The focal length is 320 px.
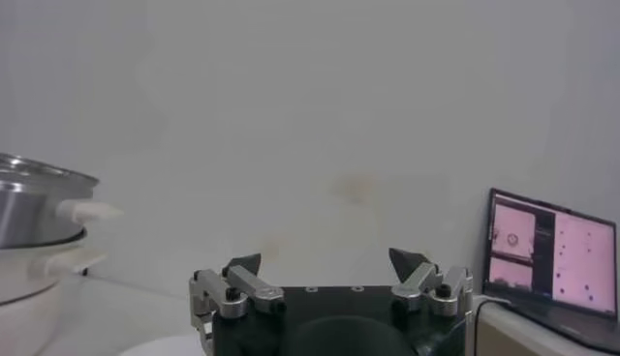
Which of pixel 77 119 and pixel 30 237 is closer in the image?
pixel 30 237

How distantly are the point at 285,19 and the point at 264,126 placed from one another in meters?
0.244

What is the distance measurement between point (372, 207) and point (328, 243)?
0.128 m

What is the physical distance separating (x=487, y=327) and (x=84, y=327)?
0.636m

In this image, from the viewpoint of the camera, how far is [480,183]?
0.767 m

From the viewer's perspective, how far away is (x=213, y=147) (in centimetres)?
70.7

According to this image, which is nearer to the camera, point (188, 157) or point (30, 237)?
point (30, 237)

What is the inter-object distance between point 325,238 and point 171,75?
49.8 centimetres

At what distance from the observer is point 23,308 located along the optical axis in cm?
33.9

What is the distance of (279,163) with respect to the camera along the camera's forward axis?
714 mm

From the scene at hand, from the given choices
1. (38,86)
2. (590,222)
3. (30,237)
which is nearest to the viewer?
(30,237)

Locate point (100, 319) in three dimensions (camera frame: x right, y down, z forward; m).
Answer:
(-0.345, 0.223, 0.515)

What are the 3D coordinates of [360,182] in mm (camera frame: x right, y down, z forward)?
(107, 1, 732)

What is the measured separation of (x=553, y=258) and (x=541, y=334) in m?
0.343

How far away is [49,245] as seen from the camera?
343 mm

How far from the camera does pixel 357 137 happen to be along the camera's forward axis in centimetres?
73.2

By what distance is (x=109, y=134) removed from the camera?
2.297 ft

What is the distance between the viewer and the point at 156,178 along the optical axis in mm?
707

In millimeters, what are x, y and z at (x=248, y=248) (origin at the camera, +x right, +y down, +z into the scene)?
(-143, 146, 707)

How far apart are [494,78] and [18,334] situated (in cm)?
96.2

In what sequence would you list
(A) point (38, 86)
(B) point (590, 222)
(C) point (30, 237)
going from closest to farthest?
(C) point (30, 237) → (A) point (38, 86) → (B) point (590, 222)

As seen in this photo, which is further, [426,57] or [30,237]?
[426,57]

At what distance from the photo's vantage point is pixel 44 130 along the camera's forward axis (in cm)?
68.6
